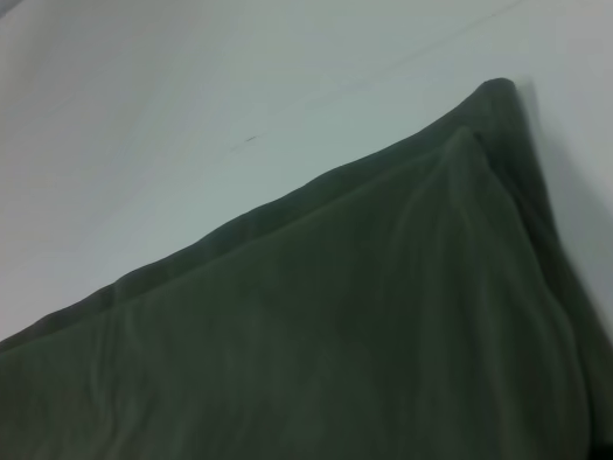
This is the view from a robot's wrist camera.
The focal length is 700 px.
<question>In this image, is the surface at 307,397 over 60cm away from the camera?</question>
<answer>No.</answer>
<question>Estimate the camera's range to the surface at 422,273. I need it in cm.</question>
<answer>30.2cm.</answer>
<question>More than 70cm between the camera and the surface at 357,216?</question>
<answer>No.</answer>
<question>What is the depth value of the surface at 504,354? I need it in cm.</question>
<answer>25.9cm.</answer>
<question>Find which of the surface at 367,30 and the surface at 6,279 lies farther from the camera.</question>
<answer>The surface at 6,279.</answer>
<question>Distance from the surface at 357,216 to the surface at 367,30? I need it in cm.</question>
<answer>15.8cm.</answer>
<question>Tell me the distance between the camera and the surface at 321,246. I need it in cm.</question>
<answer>35.3cm.</answer>
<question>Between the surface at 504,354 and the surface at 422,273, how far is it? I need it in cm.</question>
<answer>5.5cm.</answer>
